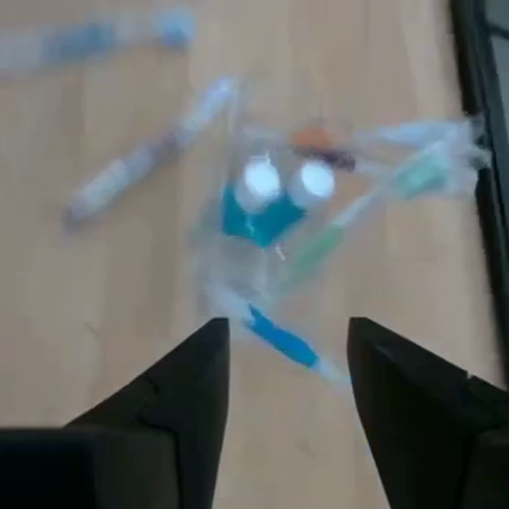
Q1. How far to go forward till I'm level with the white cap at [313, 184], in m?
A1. 0.171m.

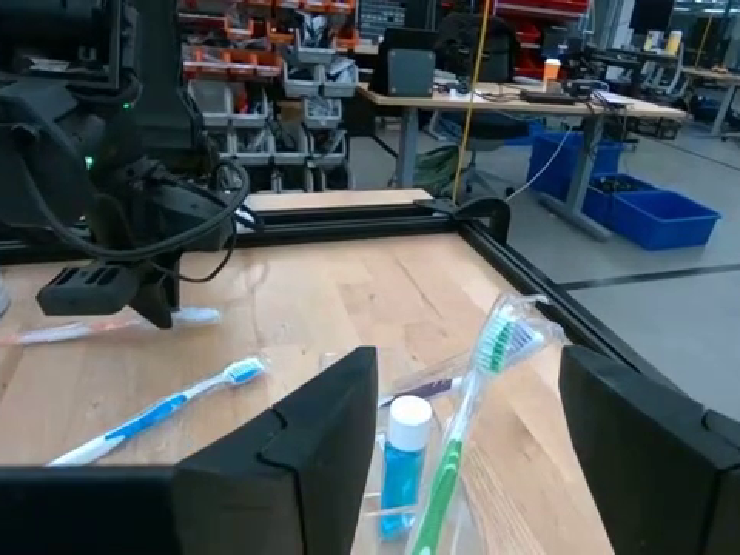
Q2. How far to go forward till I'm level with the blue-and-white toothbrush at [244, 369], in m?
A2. 0.260m.

